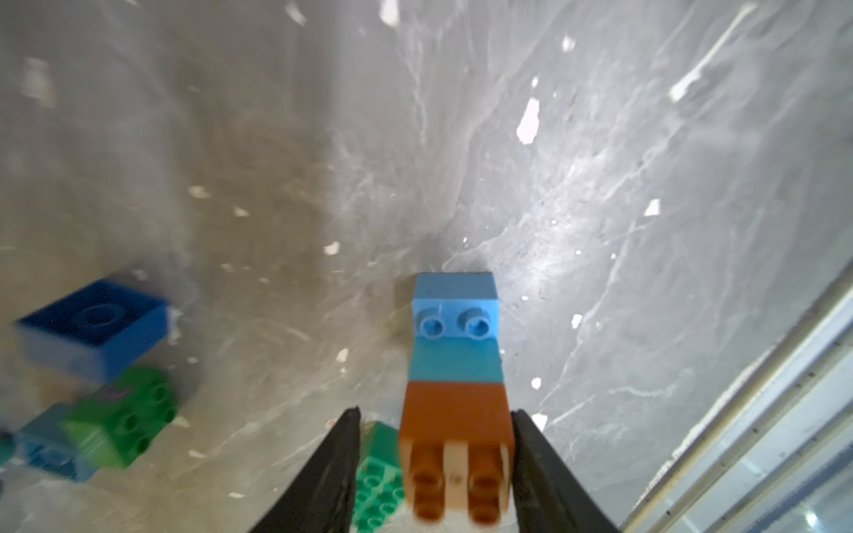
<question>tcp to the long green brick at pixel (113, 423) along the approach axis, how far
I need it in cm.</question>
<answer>3.0 centimeters ahead.</answer>
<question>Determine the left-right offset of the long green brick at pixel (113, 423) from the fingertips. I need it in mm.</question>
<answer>Roughly 149 millimeters left for the long green brick at pixel (113, 423).</answer>
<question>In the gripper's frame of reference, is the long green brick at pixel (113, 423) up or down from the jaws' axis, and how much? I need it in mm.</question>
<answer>The gripper's vertical error to the long green brick at pixel (113, 423), expressed in its own frame, is 40 millimeters down.</answer>
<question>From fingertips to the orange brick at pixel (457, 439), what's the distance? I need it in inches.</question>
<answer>Something like 0.7 inches.</answer>
